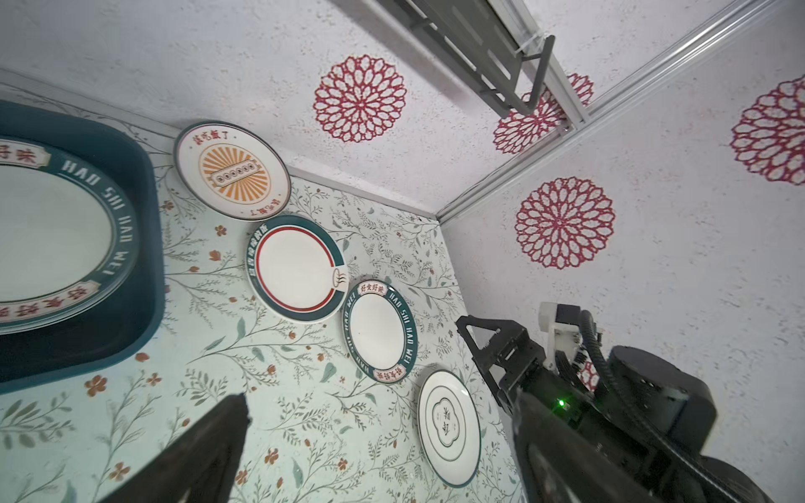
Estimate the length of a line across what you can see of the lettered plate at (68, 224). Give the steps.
Real size ≈ 16.6 cm
Edges: (69, 154), (69, 317)
Apparent size = 317 − 154 = 163 px
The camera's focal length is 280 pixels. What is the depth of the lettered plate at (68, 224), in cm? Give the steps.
Distance from the camera = focal length × real size ÷ apparent size = 280 × 16.6 ÷ 163 = 28.5 cm
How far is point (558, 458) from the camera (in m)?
0.069
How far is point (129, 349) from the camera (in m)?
0.250
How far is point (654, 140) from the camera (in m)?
0.570
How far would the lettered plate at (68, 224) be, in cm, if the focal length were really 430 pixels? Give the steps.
Distance from the camera = focal length × real size ÷ apparent size = 430 × 16.6 ÷ 163 = 43.8 cm
